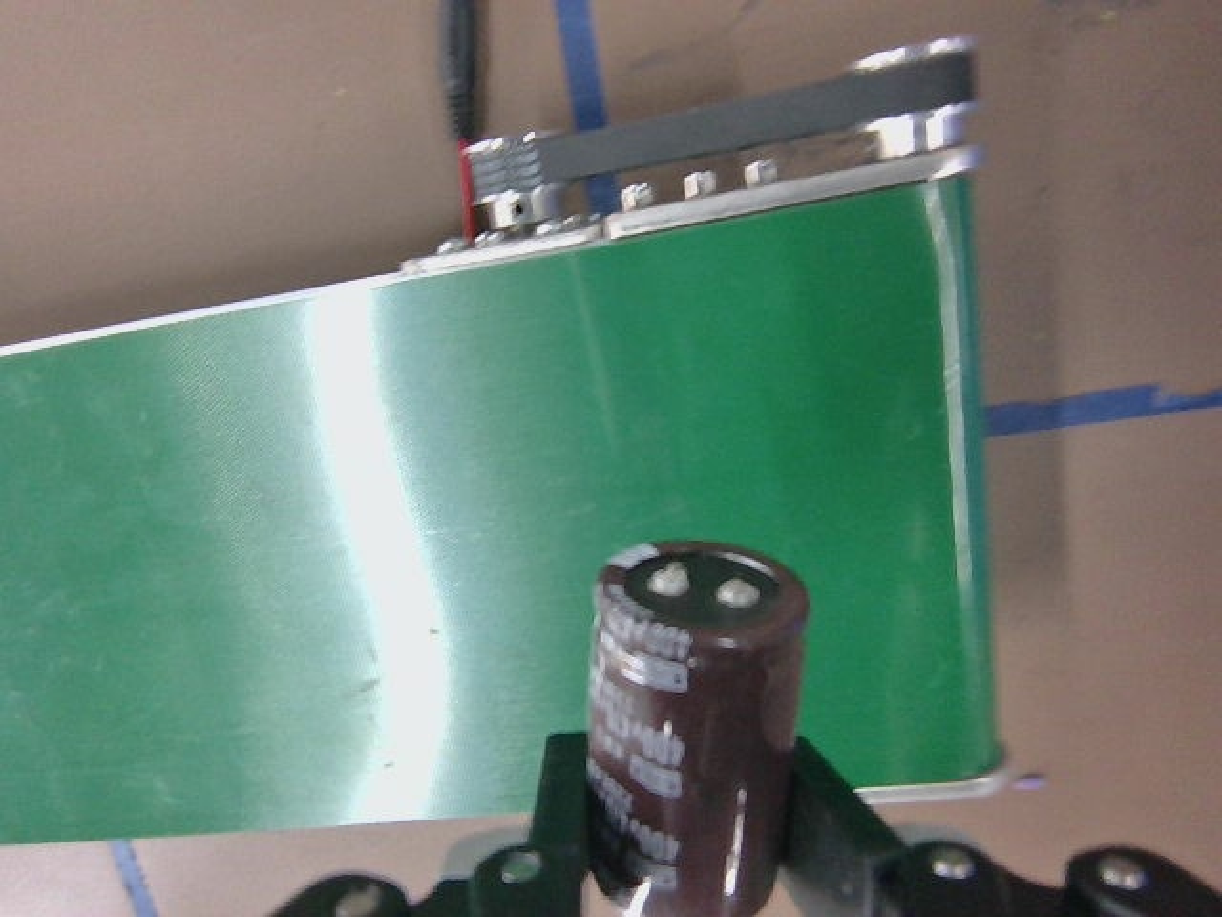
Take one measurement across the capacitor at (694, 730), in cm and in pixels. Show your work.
True span ≈ 3.0 cm
Opposite edges: (589, 725), (793, 735)
Apparent span = √((793 − 589)² + (735 − 725)²) = 204 px
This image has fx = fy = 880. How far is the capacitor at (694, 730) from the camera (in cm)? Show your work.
Depth = focal length × true span / apparent span = 880 × 3.0 / 204 = 12.9 cm
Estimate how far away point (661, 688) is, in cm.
11.9
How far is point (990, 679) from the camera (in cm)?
21.6
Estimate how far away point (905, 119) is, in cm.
18.4
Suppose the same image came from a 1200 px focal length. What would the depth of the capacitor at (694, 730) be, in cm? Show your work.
Depth = focal length × true span / apparent span = 1200 × 3.0 / 204 = 17.6 cm
